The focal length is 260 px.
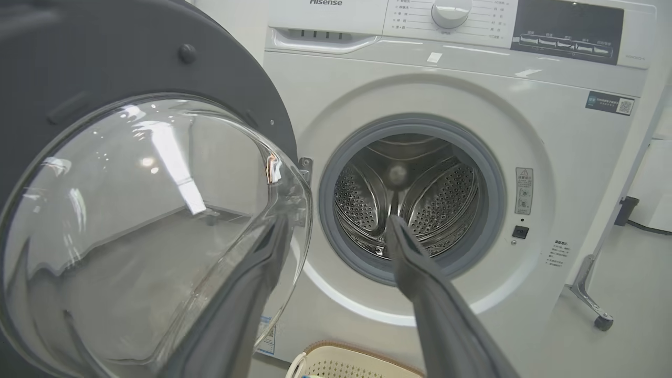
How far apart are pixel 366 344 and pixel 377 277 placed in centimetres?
15.4

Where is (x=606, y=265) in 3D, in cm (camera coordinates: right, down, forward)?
(153.3, 45.7, 138.1)

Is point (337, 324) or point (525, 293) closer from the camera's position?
point (525, 293)

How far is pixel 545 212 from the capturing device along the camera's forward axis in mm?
405

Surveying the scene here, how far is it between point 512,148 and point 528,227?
0.138 meters

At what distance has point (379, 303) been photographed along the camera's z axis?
0.523 metres

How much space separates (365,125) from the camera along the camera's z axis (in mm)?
437

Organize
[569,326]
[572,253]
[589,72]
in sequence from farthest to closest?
[569,326], [572,253], [589,72]

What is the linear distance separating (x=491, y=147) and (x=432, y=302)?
0.415m

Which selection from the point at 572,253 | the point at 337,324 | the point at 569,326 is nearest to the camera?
the point at 572,253

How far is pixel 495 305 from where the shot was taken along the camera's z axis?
45.2 centimetres

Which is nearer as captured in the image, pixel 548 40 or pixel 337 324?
pixel 548 40

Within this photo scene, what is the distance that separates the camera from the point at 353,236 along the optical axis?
1.716ft

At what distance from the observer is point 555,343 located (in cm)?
80.5

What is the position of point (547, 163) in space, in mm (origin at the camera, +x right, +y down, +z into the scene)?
(325, -33, 386)

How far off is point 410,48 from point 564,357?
1007 millimetres

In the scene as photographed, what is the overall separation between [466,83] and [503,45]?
2.72 inches

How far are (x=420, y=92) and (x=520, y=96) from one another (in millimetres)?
140

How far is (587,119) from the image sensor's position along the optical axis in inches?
13.96

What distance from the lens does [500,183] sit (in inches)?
16.26

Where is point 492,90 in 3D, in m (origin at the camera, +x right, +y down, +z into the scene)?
(0.231, -0.139, 0.373)

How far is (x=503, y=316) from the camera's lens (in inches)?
17.85

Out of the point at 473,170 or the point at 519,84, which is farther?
the point at 473,170
